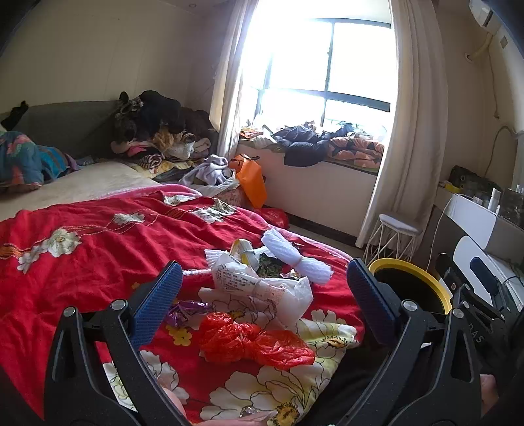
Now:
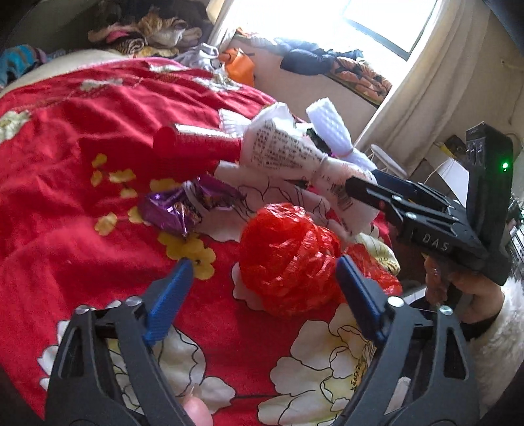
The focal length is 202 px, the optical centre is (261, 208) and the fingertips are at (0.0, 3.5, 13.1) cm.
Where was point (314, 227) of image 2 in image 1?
[232, 323]
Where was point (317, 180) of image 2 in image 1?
[255, 295]
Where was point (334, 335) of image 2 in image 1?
[261, 384]
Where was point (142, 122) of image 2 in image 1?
[157, 262]
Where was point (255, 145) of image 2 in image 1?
[218, 279]
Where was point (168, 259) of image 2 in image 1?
[169, 335]
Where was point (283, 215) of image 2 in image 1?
[212, 318]
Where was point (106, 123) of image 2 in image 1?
[137, 262]
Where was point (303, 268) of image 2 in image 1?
[217, 340]
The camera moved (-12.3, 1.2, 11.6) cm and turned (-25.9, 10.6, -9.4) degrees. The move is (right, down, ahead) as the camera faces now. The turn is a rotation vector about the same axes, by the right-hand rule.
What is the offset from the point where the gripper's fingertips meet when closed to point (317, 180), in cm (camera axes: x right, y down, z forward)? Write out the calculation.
Same point in image 1: (255, 295)
Lens distortion: small
Corrected for the turn = (255, 295) rotated by (25.9, -10.6, 9.4) degrees = (212, 195)
Shift in x = 212 − 317 = -105 px
Pixels from centre = 212 − 261 = -49 px
Depth = (focal length × move right − pixels from centre × move ahead) ÷ shift = (202 × (-12.3) − (-49) × 11.6) ÷ (-105) = (-2484.6 − (-568.4)) ÷ (-105) = -1916.2 ÷ (-105) = 18.2 cm
Right of the camera ≈ 5.2 cm
Down from the camera ≈ -2.7 cm
Offset = (right, down, depth) − fingertips = (5.2, -2.7, 18.2) − (0.0, 3.5, 13.1) = (5.2, -6.2, 5.1) cm
Between the fingers? no
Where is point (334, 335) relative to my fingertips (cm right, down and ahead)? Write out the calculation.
Same point in image 1: (261, 384)
Lens distortion: too large to triangulate
Estimated depth ≈ 12.3 cm
Right of the camera ≈ 5.5 cm
Down from the camera ≈ 9.5 cm
Offset = (right, down, depth) − fingertips = (5.5, 9.5, 12.3) − (0.0, 3.5, 13.1) = (5.5, 6.0, -0.8) cm
Between the fingers? no
